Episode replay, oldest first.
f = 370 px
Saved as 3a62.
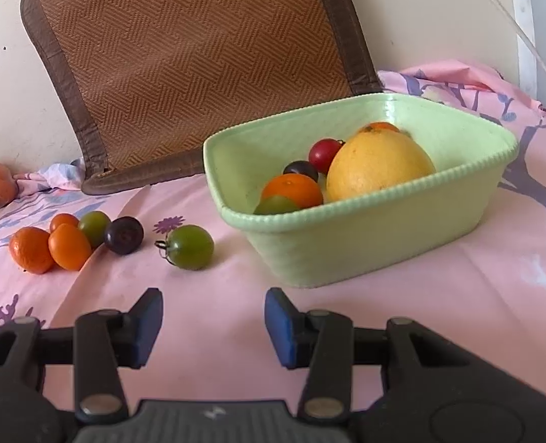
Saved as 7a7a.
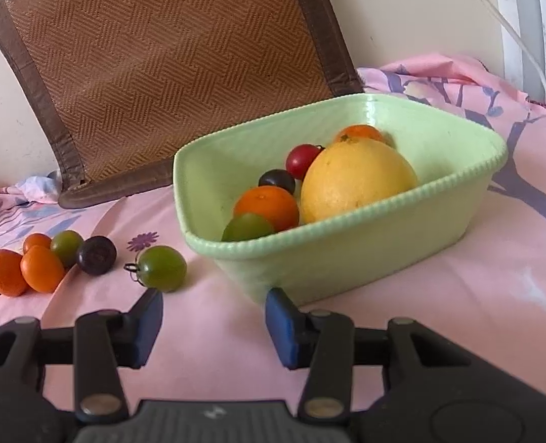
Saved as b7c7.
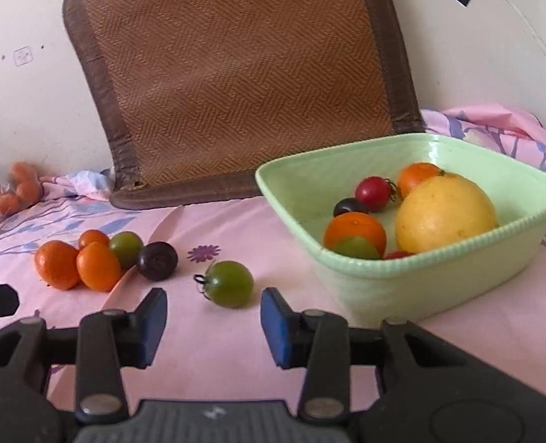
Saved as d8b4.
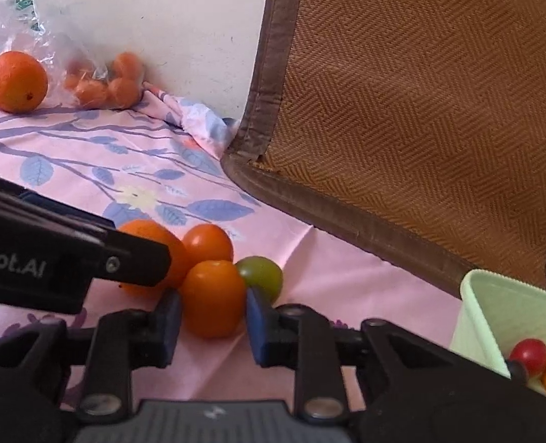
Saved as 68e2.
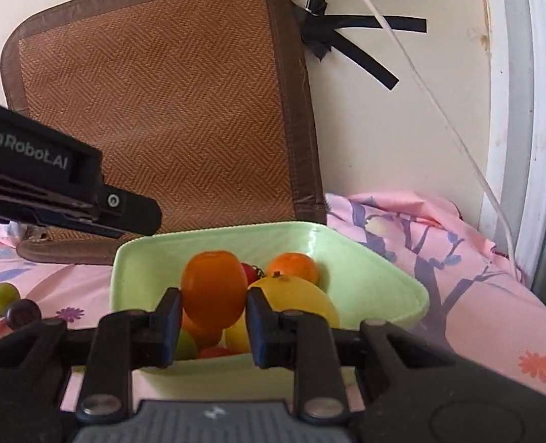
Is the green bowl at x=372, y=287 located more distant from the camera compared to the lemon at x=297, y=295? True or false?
true
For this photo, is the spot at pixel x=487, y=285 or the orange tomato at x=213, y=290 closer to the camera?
the orange tomato at x=213, y=290
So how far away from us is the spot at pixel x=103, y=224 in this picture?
141 mm
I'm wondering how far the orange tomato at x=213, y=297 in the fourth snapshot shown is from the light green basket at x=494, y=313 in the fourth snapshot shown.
178 mm
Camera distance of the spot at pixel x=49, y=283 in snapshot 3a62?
241 mm
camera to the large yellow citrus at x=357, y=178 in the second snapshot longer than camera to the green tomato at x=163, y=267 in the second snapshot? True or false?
false
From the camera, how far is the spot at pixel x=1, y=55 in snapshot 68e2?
379 mm
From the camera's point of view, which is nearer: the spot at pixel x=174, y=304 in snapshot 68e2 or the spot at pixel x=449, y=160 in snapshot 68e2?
the spot at pixel x=174, y=304 in snapshot 68e2
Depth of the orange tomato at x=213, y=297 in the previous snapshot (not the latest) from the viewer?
154 mm
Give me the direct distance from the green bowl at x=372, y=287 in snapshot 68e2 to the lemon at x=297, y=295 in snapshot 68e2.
87 mm
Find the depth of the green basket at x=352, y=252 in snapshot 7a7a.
160 mm
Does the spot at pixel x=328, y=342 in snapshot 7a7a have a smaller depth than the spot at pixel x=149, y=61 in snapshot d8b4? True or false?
true
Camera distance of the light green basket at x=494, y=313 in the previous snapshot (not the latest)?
207 mm
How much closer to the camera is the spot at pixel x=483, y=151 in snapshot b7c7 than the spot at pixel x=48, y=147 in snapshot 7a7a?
194 mm
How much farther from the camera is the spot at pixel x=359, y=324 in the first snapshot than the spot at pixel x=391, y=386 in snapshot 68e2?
104 mm
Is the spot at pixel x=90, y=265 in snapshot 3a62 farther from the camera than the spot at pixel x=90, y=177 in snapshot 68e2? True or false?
true
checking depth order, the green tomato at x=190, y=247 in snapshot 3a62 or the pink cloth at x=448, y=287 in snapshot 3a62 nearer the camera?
the pink cloth
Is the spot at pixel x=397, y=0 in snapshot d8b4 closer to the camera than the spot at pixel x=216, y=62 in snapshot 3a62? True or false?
true
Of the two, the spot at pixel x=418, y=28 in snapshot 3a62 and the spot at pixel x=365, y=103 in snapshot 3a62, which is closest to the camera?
the spot at pixel x=365, y=103 in snapshot 3a62
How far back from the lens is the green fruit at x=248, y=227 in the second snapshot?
192 mm
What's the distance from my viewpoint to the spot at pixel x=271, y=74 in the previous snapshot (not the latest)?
368 mm
